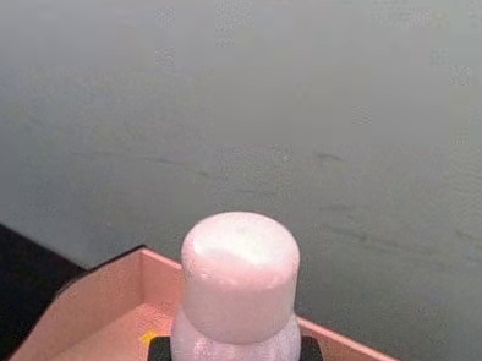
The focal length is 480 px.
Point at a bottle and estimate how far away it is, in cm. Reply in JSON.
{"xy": [234, 334], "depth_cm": 13.2}
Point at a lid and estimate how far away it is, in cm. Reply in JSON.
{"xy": [240, 255], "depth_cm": 12.6}
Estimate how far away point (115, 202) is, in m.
0.57
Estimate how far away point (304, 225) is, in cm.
41.2
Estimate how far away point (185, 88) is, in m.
0.45
